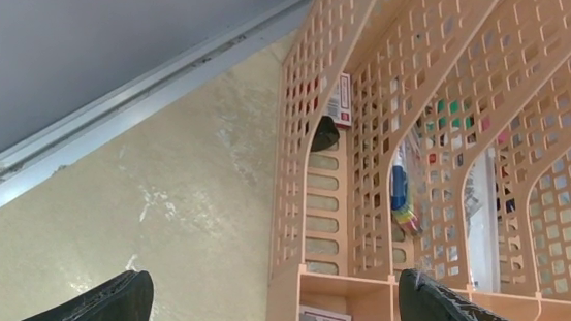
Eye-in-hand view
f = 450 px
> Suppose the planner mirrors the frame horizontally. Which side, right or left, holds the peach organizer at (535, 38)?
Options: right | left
left
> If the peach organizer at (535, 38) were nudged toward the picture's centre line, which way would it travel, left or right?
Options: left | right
left
